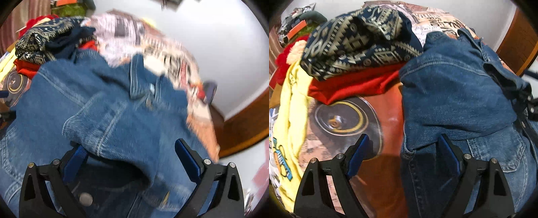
The printed bedspread at (386, 117): more than 30cm from the lens or not? Answer yes or no.
No
Going by depth from the camera, is pixel (381, 45) the nearer one relative to pixel (383, 186)? Answer yes or no.
No
distance camera pixel (415, 108)
Around 12.9cm
Determine whether pixel (376, 126) or pixel (477, 110) is closer to the camera.
Pixel (477, 110)
Range to the blue denim garment at (457, 94)?
Around 11.4cm
Which object lies further away from the lens, pixel (444, 132) or pixel (352, 75)?
Pixel (352, 75)
